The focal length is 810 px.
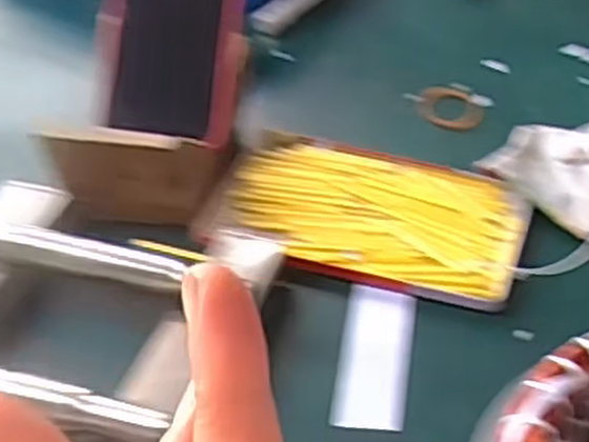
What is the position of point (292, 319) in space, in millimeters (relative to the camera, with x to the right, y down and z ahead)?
(0, 59, 500)

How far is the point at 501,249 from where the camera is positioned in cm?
51.6

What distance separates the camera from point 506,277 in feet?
1.63

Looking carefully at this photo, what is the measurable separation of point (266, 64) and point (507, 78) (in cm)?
19.3

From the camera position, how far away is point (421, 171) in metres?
0.58

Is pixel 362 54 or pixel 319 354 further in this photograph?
pixel 362 54

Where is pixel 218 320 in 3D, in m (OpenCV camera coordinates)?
(-0.013, 0.018, 0.154)

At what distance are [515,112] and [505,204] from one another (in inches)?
4.44

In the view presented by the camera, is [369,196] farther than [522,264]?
Yes

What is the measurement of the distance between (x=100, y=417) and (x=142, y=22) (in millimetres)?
298

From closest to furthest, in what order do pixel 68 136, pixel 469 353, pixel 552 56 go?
pixel 469 353 → pixel 68 136 → pixel 552 56

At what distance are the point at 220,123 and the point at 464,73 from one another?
8.21 inches

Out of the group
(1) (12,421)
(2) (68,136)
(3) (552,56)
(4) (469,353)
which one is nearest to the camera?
(1) (12,421)

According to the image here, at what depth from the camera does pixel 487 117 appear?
0.62 meters

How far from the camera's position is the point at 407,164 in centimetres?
58.3

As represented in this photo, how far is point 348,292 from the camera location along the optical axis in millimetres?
509

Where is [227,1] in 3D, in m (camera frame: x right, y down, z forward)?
(-0.039, -0.147, 0.605)

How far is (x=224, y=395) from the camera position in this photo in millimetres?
151

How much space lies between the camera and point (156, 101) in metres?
0.60

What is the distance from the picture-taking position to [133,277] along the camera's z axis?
487mm

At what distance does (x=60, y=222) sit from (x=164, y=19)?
157 millimetres

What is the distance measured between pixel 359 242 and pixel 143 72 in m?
0.19
